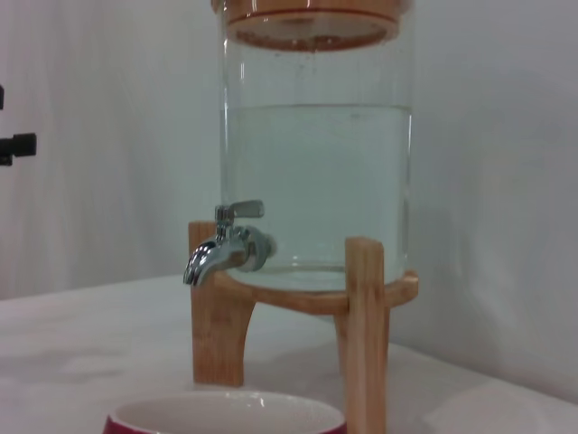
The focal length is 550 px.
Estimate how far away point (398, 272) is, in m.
0.418
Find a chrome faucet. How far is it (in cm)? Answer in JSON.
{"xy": [241, 248], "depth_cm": 38.7}
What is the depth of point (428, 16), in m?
0.527
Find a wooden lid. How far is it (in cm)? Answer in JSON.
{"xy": [275, 24], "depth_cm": 37.1}
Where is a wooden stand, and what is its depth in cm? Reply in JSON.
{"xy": [223, 305], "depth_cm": 46.9}
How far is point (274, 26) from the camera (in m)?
0.372
